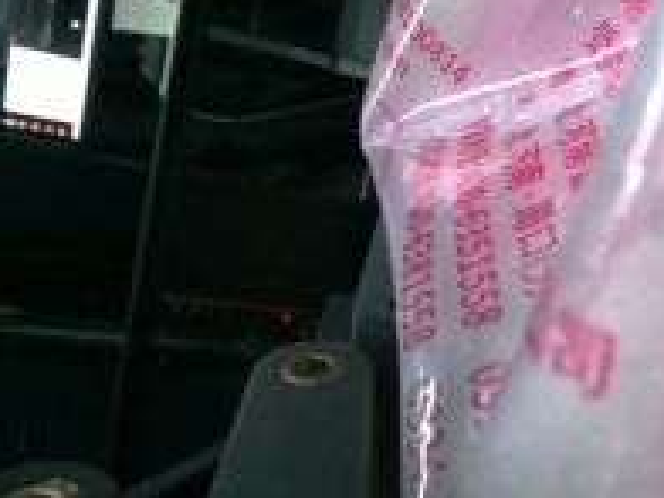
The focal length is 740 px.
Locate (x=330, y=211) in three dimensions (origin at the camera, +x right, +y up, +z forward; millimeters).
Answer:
(3, 85, 1716)

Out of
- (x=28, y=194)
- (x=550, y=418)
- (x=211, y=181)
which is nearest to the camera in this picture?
(x=550, y=418)

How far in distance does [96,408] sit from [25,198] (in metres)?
0.527

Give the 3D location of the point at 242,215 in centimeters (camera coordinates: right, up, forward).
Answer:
(-18.4, 7.2, 164.9)

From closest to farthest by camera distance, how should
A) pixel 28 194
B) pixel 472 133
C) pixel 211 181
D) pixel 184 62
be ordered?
pixel 472 133
pixel 184 62
pixel 211 181
pixel 28 194

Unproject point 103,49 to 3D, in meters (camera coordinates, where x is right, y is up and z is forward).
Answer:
(-0.483, 0.433, 1.716)

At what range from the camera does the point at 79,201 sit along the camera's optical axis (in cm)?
179.5

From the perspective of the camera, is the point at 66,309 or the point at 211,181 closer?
the point at 211,181

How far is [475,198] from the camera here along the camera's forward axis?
0.299 ft

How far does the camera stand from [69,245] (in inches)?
71.51

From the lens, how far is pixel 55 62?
173.2cm

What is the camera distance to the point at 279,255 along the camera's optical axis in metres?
1.784

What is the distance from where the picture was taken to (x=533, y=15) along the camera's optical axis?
10.0 centimetres

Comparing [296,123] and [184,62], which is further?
[296,123]

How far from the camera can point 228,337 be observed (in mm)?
1740

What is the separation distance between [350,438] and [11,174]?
1.847m

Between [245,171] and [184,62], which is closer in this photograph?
[184,62]

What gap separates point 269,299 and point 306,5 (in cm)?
70.3

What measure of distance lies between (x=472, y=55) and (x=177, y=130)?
1.182 meters

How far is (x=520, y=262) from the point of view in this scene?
0.270ft

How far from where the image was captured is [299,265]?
72.22 inches

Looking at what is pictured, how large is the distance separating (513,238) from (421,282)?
0.48 inches
